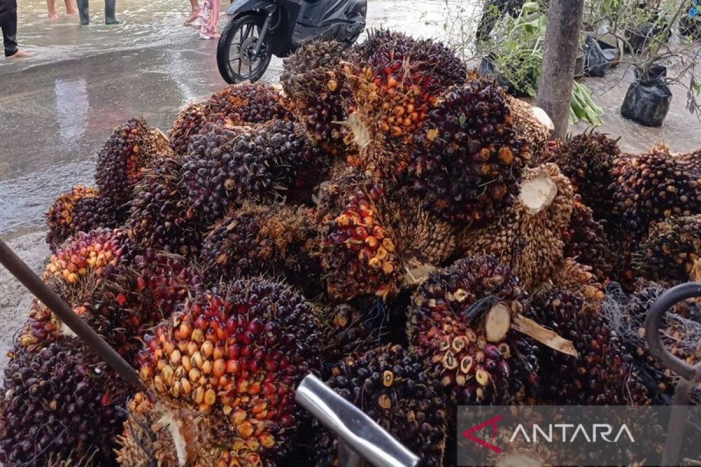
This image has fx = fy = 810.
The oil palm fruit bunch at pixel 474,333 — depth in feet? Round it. 8
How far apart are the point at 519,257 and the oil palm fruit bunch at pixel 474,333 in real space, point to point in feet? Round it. 1
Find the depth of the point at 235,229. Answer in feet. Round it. 8
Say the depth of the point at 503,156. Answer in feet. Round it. 8
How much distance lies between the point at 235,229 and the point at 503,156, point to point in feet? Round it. 3
